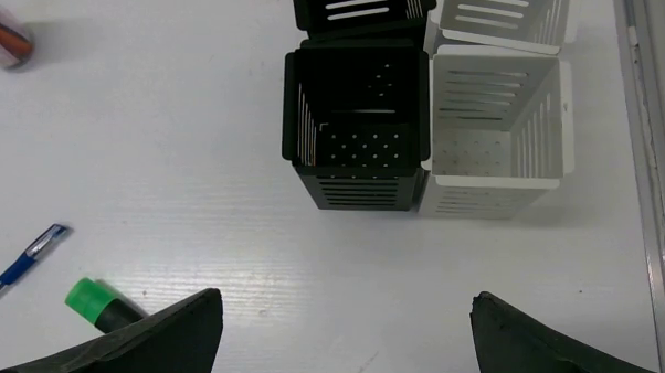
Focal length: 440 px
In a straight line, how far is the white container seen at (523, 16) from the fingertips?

30.1 cm

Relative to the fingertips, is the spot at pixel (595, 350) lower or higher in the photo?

lower

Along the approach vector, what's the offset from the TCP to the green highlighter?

9.6 cm

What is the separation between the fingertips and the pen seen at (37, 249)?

33.4 cm

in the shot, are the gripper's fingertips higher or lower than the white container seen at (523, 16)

lower

